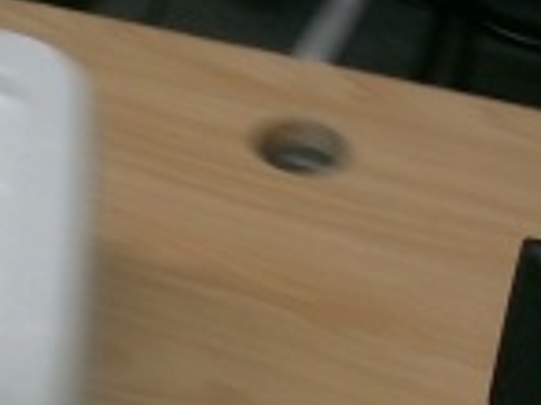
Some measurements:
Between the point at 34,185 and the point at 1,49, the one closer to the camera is the point at 34,185.
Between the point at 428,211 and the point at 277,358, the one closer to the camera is the point at 277,358.
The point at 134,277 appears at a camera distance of 34.3 centimeters.
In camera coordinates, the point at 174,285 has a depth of 34.3 centimeters.
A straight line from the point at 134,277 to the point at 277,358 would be 7.2 centimeters long.
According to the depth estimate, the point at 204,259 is 35.8 centimeters from the camera.
